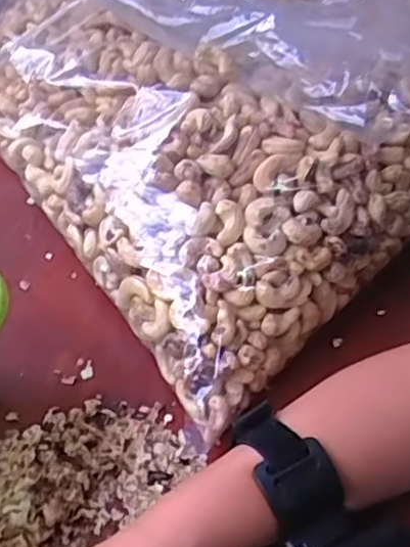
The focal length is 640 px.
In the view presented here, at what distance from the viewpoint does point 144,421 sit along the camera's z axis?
1.260 ft

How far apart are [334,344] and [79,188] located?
0.662ft

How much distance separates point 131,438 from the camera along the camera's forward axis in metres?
0.371

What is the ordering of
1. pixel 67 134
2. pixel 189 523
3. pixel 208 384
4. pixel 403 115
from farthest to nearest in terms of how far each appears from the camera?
pixel 67 134 > pixel 403 115 > pixel 208 384 > pixel 189 523

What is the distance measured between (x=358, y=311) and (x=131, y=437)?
0.605ft

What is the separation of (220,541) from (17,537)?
0.116m

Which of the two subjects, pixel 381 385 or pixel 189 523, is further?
pixel 381 385

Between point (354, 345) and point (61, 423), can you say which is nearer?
point (61, 423)

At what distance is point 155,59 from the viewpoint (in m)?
0.459

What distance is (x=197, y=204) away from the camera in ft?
1.303

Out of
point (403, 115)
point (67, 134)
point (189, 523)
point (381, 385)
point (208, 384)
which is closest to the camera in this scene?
point (189, 523)

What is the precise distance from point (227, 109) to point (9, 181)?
210 mm

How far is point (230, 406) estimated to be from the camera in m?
0.382

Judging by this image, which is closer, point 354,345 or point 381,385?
point 381,385

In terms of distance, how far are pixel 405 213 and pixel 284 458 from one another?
210mm

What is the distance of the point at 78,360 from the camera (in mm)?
419

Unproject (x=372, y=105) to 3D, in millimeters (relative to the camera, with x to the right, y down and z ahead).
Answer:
(115, -115, 440)

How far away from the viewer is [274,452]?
0.299 m

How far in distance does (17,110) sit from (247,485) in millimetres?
347

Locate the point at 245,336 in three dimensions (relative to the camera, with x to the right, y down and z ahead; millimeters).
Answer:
(24, 38, 378)

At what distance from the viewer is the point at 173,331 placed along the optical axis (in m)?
0.382

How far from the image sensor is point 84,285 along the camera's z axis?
1.542 feet

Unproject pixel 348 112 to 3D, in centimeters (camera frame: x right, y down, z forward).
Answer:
(8.5, -9.5, 38.2)
